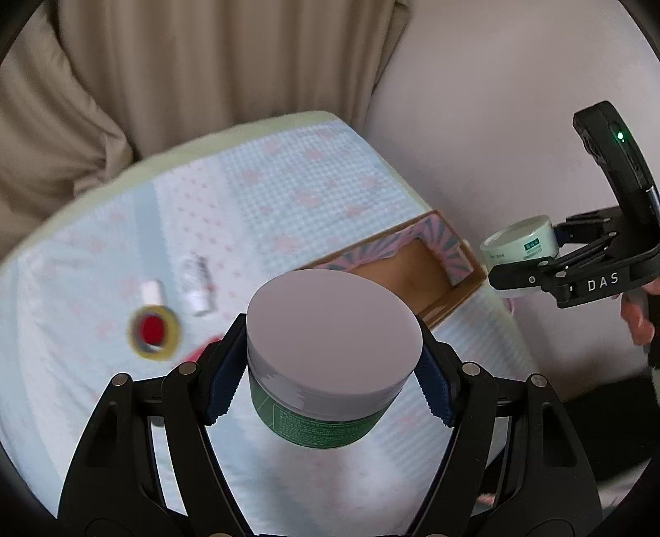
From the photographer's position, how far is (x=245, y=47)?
0.507m

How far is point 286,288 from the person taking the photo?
104 mm

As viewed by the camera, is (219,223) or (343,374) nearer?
(343,374)

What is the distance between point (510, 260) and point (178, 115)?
824mm

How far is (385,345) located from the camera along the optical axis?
86 mm

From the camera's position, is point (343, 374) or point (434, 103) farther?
point (434, 103)

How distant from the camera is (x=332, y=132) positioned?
675 mm

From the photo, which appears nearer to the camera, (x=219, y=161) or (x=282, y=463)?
(x=282, y=463)

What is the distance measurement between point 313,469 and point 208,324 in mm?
304

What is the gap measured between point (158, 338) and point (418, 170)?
2.773 feet

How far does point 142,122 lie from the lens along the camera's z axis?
1.596 ft

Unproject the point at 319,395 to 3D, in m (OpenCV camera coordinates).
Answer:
(-0.003, 0.043, 0.068)

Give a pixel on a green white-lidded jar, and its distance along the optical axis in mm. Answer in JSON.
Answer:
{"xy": [330, 359], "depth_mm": 77}

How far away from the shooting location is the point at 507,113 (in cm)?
43.4

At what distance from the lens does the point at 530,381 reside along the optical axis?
0.062 m

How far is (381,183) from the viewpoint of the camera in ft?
1.969

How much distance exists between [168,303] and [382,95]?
2.892ft

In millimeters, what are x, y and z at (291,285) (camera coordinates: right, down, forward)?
(-16, 14, 106)
